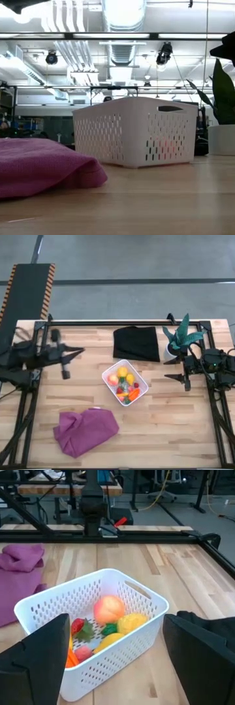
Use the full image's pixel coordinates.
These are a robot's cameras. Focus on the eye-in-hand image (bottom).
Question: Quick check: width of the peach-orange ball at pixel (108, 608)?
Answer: The peach-orange ball at pixel (108, 608): about 5.5 cm.

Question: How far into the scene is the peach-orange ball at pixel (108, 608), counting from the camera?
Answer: Estimated at 36.7 cm.

